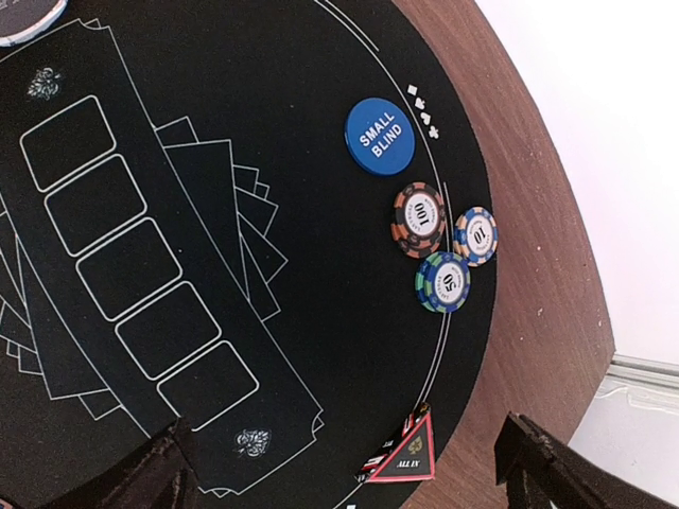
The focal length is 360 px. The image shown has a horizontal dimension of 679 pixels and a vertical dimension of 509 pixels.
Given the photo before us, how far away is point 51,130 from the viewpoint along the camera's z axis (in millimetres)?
127

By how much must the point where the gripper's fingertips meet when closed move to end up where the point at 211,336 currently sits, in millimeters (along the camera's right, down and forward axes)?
(-67, -12, 75)

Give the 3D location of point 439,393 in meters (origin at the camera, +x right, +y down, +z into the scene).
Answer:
(0.068, 0.101, 0.237)

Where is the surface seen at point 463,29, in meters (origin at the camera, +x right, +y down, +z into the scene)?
(0.101, -0.189, 0.255)

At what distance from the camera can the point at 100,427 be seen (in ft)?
0.452

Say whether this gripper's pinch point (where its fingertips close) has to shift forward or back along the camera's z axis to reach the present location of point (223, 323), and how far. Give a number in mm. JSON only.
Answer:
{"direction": "forward", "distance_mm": 78}

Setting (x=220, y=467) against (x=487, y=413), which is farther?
(x=487, y=413)

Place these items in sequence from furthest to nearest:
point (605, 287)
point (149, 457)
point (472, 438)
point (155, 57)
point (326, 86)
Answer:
1. point (605, 287)
2. point (472, 438)
3. point (326, 86)
4. point (155, 57)
5. point (149, 457)

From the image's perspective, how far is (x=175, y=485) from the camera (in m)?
0.077

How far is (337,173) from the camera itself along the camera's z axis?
0.653 ft

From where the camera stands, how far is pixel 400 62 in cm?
22.0

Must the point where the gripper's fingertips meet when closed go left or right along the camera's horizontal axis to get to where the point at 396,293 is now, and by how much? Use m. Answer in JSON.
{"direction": "right", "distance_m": 0.030}

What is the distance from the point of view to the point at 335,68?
198 millimetres

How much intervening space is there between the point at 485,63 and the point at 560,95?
88 millimetres

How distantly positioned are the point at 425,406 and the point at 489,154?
195mm

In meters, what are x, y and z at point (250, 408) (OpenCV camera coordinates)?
(-0.050, 0.084, 0.176)

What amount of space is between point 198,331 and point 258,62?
146 mm

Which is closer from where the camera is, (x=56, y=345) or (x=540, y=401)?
(x=56, y=345)

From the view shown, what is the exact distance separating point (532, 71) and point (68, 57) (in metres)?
0.365

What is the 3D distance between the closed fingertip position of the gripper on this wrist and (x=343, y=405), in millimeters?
115

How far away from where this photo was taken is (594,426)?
39.4 cm

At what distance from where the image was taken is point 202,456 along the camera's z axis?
6.37 inches

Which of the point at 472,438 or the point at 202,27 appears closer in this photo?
the point at 202,27

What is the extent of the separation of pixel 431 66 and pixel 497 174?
0.326 feet

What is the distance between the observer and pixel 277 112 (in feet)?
0.598

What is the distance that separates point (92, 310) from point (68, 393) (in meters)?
0.046

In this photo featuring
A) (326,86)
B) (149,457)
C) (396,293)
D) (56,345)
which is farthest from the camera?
(396,293)
